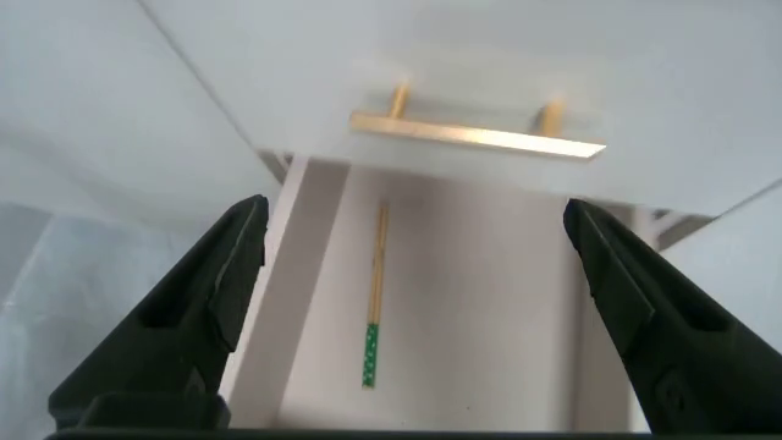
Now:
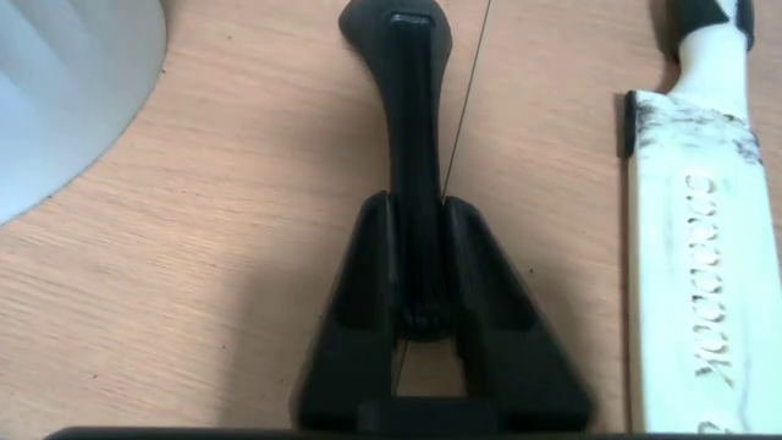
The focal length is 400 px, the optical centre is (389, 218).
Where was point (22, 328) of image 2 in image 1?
out of view
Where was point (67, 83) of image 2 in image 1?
out of view
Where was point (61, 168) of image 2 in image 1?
out of view
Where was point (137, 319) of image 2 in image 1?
out of view
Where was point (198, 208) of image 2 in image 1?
out of view
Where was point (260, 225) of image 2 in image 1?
out of view
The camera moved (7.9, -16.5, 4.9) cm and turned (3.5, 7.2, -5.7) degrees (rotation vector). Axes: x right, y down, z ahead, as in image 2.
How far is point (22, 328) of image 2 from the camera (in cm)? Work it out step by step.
Same point in image 1: out of view, so can't triangulate
Depth ≈ 12.4 cm
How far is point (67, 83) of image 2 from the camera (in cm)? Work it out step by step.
Same point in image 1: out of view, so can't triangulate
Depth ≈ 12.9 cm
